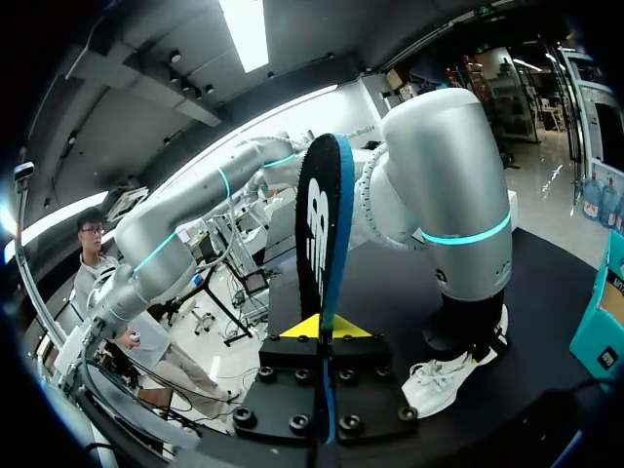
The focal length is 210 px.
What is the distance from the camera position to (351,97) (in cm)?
404.3

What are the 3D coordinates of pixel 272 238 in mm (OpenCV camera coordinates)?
(-438, -13, 1616)

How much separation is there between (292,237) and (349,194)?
1380 millimetres

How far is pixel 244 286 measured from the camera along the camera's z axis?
1.92 metres

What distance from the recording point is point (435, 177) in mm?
128

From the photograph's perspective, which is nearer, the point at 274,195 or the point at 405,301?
the point at 405,301

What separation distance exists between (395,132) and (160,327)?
1.49m

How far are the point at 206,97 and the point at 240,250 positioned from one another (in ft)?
11.05

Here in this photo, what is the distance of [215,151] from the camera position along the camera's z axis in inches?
155.67

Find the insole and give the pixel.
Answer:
(320,224)

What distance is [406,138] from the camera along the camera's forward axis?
0.13 metres

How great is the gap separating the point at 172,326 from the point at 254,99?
5090 millimetres

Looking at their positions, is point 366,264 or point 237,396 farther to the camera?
point 237,396

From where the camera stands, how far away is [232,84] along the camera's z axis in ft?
9.56

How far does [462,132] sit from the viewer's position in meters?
0.10

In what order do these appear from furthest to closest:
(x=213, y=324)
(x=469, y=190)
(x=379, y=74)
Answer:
(x=379, y=74), (x=213, y=324), (x=469, y=190)

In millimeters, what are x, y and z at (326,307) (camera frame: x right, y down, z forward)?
(0, 30, 88)

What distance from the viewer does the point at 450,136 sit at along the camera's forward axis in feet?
0.35
